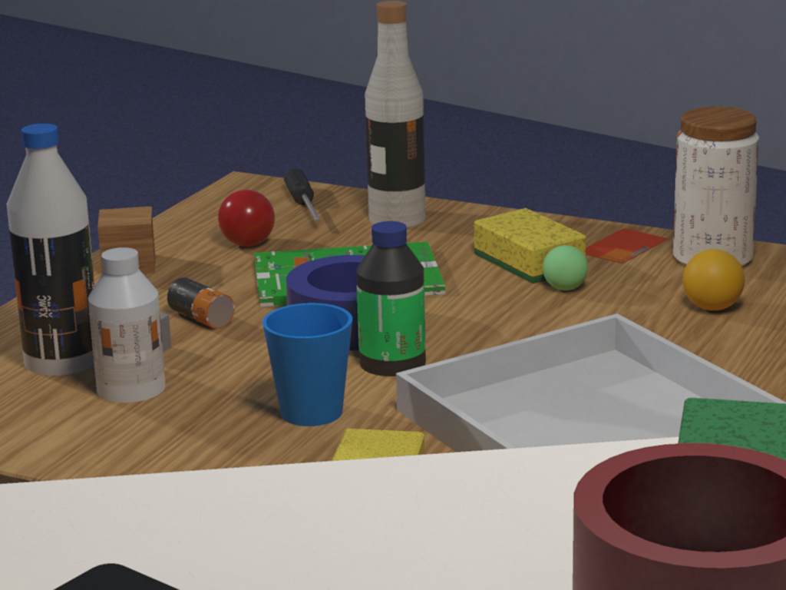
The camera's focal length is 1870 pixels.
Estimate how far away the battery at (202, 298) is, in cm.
171.0
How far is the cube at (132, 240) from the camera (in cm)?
183.5
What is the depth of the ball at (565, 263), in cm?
174.5
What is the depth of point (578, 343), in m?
1.620
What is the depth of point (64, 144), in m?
5.111
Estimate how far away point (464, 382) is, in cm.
156.9
